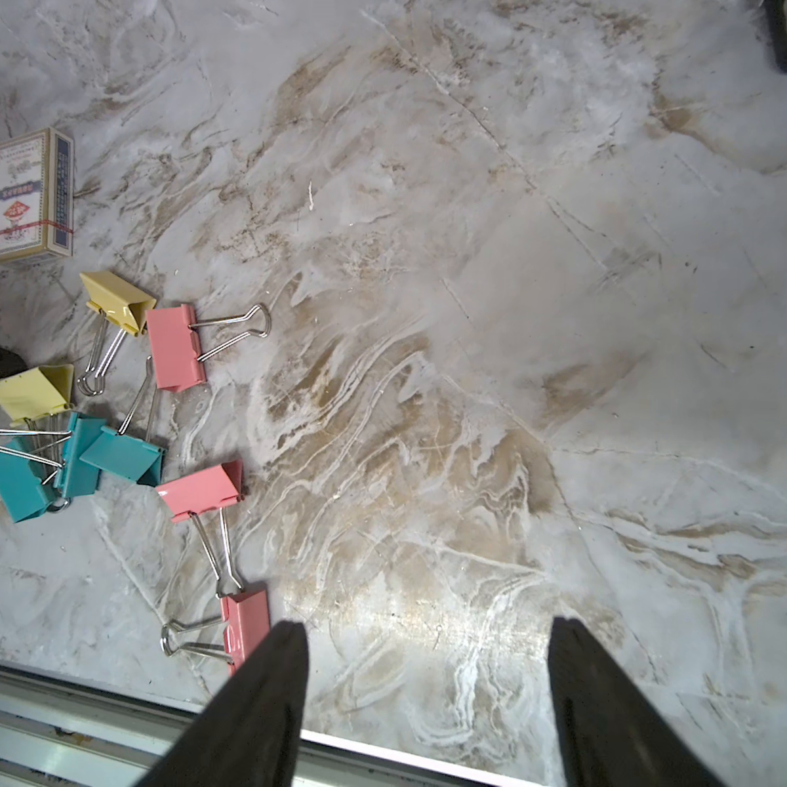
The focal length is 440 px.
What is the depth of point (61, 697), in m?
0.308
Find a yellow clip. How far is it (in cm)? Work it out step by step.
Pixel: (35, 395)
Edge pixels: (28, 370), (41, 416)
Span in the image = √((41 − 28)² + (416 − 370)²) = 48 px
Real span ≈ 3.2 cm
Distance = focal length × real span ÷ span in the image = 440 × 3.2 ÷ 48 = 29.3 cm
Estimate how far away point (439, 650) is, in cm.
24.3
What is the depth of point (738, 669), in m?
0.208
